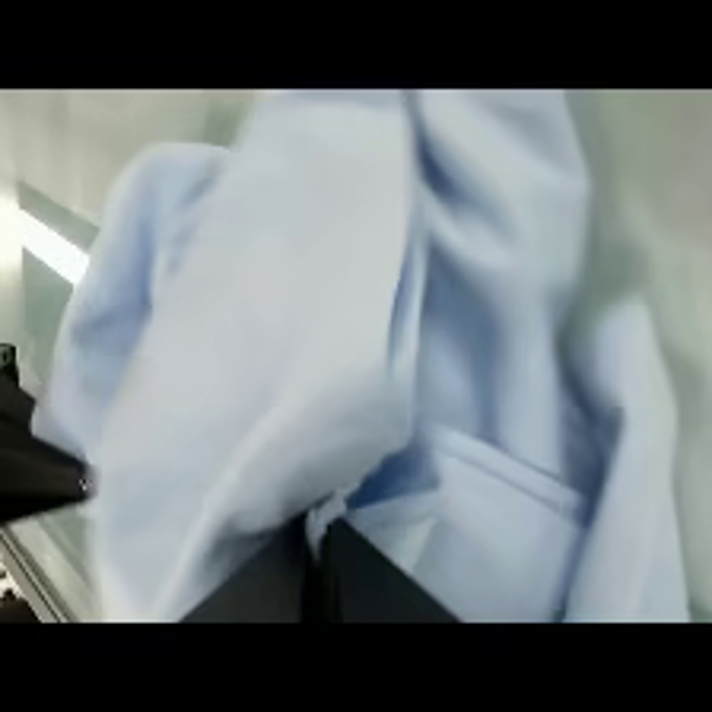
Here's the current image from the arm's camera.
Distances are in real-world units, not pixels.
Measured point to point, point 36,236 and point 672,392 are 418 mm apart.
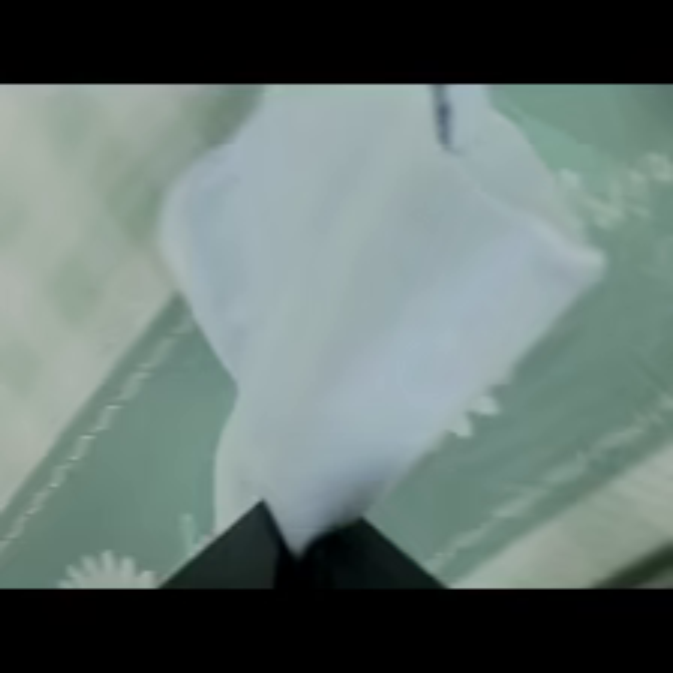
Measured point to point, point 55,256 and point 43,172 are 59 mm apart.
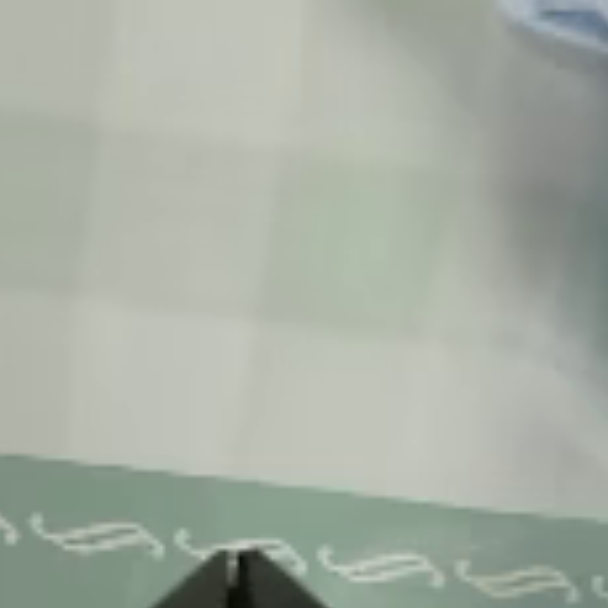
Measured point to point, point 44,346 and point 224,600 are 126 mm apart.
